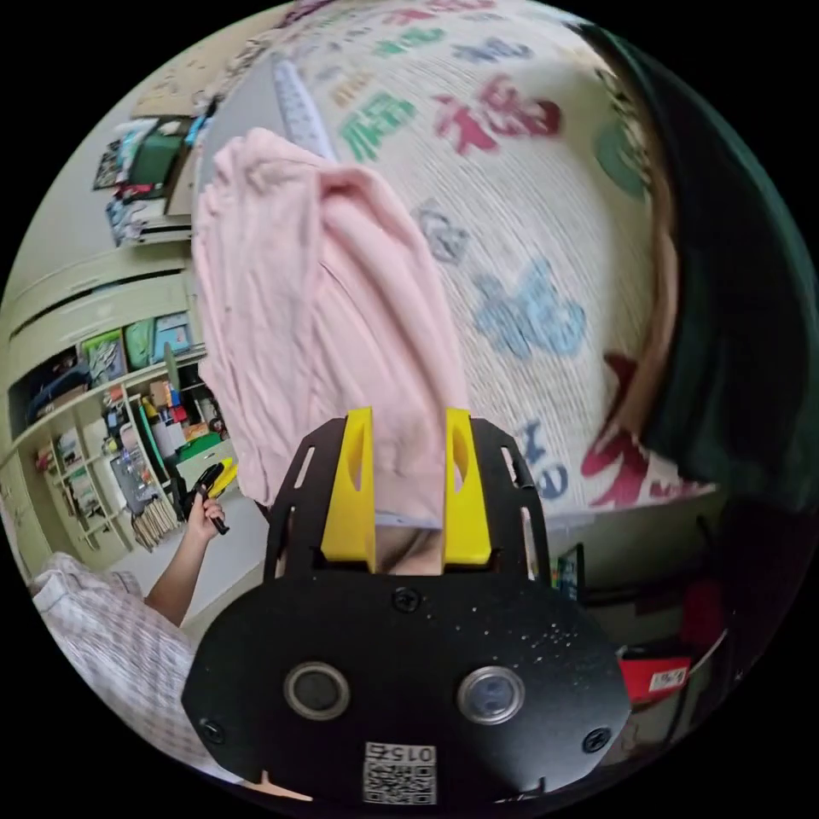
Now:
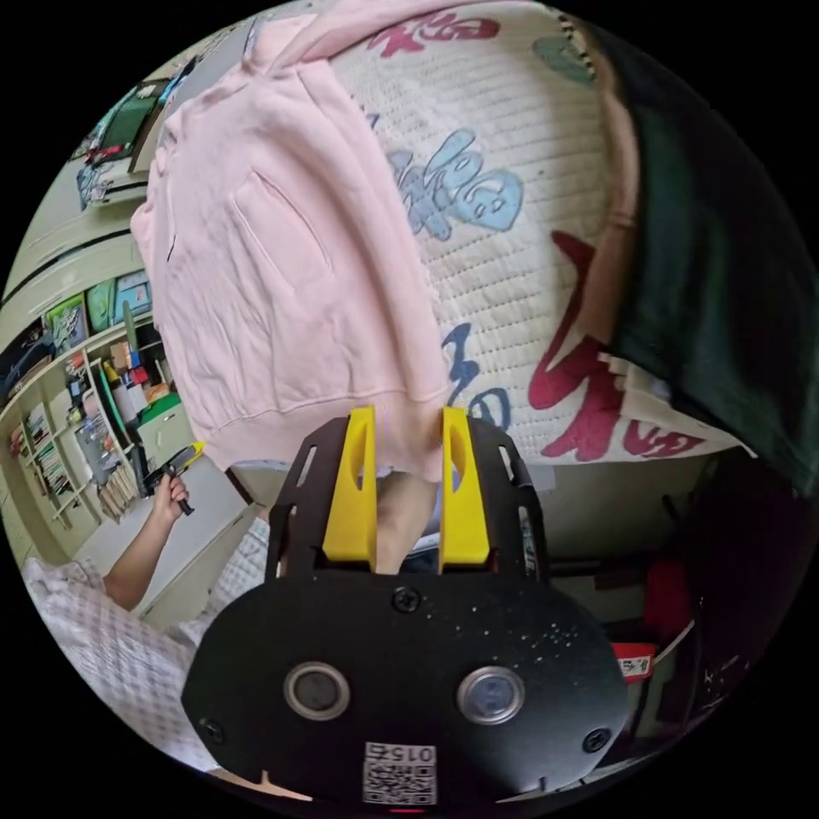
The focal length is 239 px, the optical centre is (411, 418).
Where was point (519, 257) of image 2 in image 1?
[580, 373]
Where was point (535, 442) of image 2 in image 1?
[584, 498]
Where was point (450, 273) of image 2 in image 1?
[526, 382]
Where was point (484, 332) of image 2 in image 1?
[550, 426]
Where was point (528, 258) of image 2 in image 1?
[586, 374]
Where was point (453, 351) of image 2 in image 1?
[526, 441]
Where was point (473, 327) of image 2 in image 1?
[542, 423]
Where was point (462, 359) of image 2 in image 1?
[534, 447]
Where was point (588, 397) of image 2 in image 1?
[623, 465]
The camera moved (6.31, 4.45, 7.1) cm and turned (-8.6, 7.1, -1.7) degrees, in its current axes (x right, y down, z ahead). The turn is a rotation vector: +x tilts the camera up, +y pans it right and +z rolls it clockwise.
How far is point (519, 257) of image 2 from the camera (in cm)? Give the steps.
Same point in image 1: (580, 373)
Lens distortion: too large to triangulate
Depth by eye ≈ 13.6 cm
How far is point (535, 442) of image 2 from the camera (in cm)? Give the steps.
Same point in image 1: (584, 498)
Lens distortion: too large to triangulate
Depth by eye ≈ 20.0 cm
